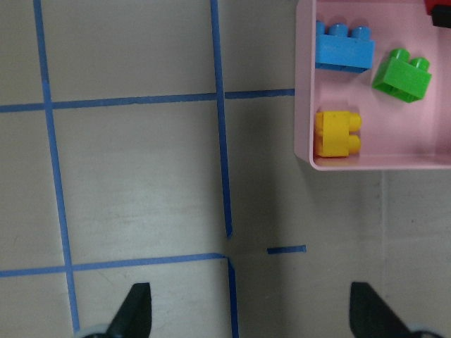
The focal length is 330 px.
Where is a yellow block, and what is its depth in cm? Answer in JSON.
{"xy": [334, 141], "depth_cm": 44.9}
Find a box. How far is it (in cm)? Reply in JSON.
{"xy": [404, 135], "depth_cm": 49.1}
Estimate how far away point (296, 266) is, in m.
0.502
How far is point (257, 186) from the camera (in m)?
0.484
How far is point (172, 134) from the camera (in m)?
0.468
